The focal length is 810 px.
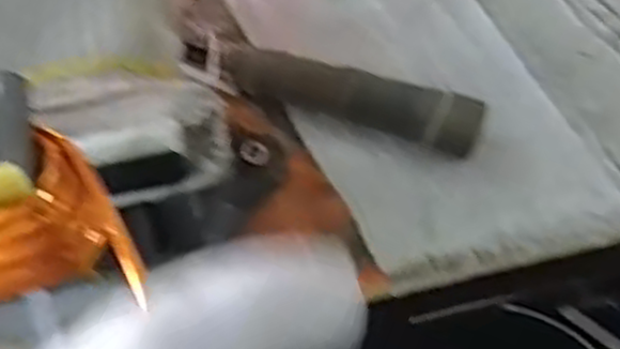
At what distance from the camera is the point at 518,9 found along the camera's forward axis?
0.437 meters

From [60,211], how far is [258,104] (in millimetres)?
222

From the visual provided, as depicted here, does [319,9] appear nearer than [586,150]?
No

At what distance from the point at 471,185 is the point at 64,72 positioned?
0.653 feet

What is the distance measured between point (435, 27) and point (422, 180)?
0.091 m

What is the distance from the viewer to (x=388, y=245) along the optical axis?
1.239 ft

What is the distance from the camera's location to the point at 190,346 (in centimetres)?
15.9

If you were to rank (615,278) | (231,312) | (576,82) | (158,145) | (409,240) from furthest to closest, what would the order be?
(615,278) > (576,82) > (409,240) > (158,145) > (231,312)

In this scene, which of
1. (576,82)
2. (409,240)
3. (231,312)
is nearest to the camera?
(231,312)

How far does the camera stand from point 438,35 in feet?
1.413

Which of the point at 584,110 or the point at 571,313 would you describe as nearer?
the point at 584,110

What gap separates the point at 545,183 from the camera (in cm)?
39.1

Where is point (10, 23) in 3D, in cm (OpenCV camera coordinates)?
(-11.1, -5.6, 30.2)

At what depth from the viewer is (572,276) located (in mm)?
1190

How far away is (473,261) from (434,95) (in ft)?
0.260

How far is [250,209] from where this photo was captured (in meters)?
0.389

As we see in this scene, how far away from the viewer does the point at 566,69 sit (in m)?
0.423

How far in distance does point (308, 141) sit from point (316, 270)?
0.237 metres

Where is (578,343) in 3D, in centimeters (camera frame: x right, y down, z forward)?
(38.2, 23.9, 114.6)

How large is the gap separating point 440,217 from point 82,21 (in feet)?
0.606

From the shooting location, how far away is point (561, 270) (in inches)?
46.74

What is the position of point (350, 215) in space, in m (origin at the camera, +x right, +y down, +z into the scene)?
(0.019, 0.020, 0.390)
